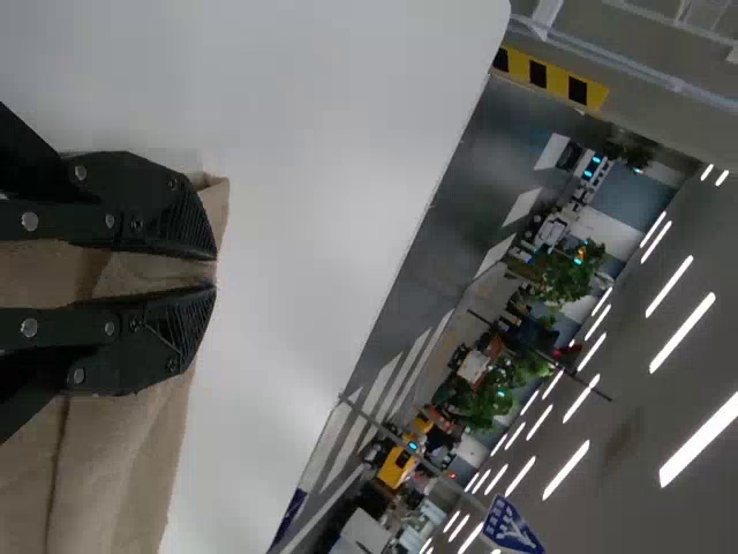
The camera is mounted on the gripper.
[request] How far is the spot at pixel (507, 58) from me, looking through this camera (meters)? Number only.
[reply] 2.03
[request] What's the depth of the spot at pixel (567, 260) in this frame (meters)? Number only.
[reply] 9.32
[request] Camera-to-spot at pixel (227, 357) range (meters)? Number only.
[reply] 0.46
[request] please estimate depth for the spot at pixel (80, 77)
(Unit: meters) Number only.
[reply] 0.21
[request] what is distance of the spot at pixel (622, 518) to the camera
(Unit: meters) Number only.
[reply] 4.26
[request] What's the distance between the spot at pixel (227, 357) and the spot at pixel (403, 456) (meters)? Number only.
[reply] 7.54
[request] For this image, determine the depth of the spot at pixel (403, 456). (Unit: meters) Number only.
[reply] 7.38
